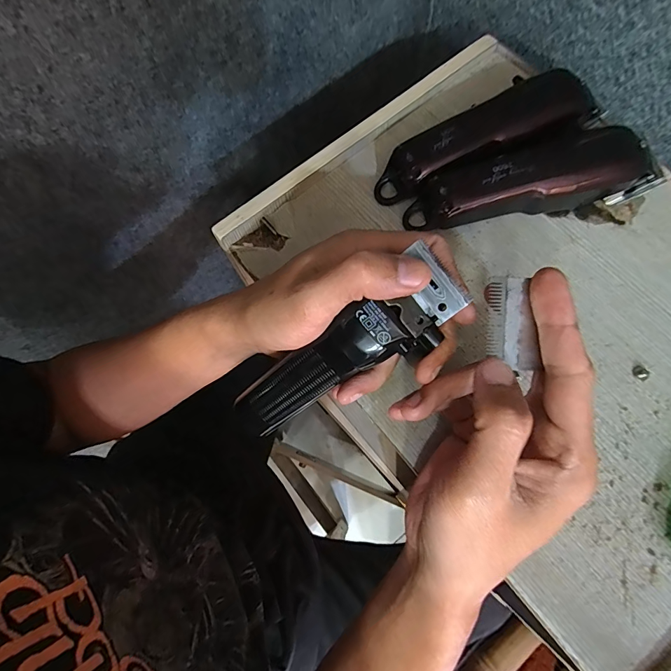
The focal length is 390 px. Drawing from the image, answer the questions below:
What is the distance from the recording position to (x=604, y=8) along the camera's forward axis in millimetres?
315

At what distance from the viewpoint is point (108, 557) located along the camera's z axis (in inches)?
11.89

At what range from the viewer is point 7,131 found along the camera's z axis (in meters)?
0.318

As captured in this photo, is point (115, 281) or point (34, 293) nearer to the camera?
point (34, 293)

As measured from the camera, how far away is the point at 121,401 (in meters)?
0.332

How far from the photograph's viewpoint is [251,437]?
0.578 m

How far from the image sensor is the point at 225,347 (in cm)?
27.1

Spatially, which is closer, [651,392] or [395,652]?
[395,652]

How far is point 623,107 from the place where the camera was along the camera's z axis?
0.347 m

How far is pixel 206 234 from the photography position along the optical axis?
56.4 cm

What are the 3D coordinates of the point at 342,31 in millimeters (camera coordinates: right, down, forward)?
(8, -353, 458)

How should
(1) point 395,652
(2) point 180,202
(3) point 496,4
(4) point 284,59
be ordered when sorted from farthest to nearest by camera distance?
1. (2) point 180,202
2. (4) point 284,59
3. (3) point 496,4
4. (1) point 395,652

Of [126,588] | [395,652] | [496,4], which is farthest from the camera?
[496,4]

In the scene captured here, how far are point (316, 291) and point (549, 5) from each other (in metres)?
0.363

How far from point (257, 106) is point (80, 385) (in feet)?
1.162

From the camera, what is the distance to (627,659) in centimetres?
22.3

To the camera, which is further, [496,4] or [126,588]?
[496,4]

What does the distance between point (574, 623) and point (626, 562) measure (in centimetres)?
4.7

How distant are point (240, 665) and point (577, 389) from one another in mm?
342

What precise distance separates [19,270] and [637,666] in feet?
1.935

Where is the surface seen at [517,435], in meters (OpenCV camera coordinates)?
(0.077, 0.042, 0.167)

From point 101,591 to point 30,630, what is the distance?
5.7cm

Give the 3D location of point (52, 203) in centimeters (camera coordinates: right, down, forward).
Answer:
(-27.4, -12.8, 38.2)
